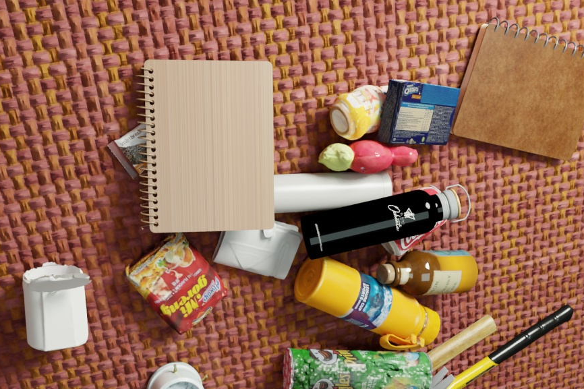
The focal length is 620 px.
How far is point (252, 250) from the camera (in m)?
0.856
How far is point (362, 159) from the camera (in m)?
0.817
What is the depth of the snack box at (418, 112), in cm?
84.1
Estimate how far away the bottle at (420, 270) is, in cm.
93.1
